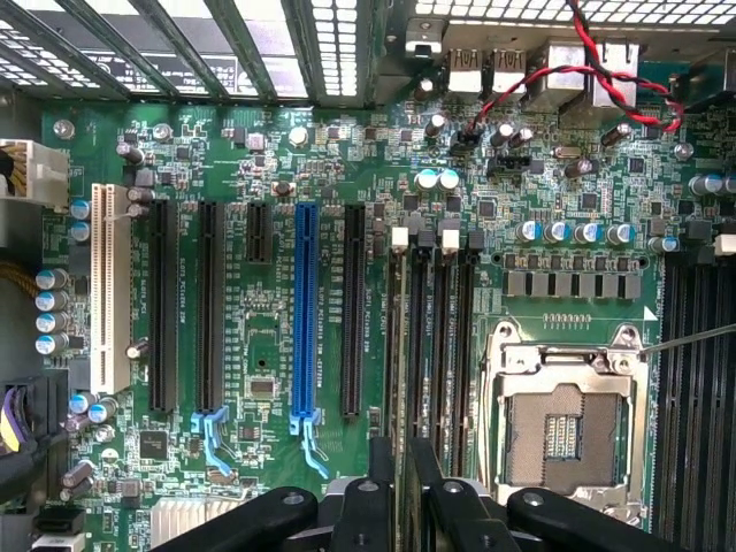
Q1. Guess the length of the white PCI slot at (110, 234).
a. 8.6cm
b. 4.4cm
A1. a. 8.6cm

